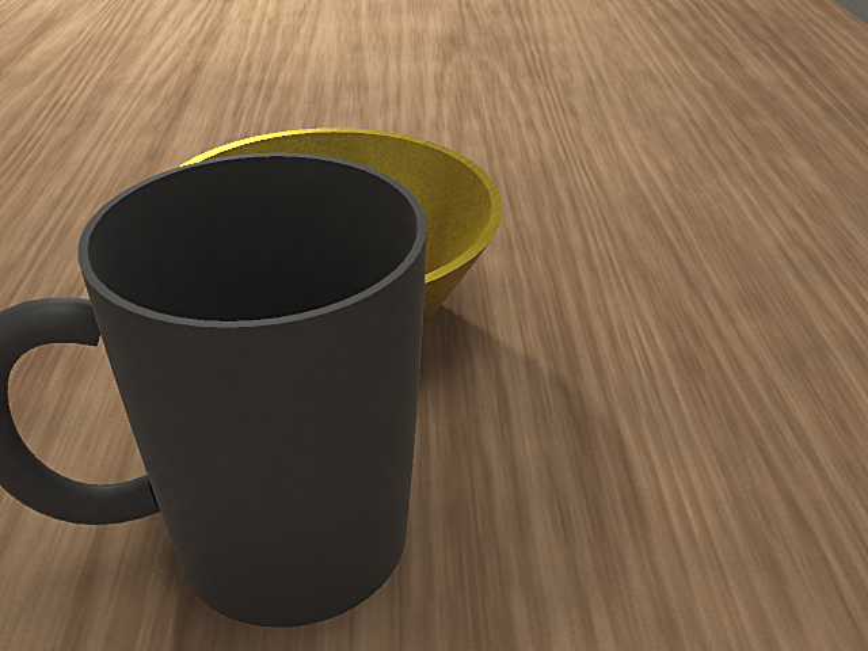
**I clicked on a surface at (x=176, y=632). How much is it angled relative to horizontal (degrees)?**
0

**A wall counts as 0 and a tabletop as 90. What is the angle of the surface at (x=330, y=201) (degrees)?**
1

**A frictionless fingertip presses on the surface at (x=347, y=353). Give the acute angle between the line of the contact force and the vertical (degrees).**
89

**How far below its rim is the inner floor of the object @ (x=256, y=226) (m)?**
0.093

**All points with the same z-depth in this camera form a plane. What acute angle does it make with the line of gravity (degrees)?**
36

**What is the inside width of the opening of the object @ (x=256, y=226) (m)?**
0.069

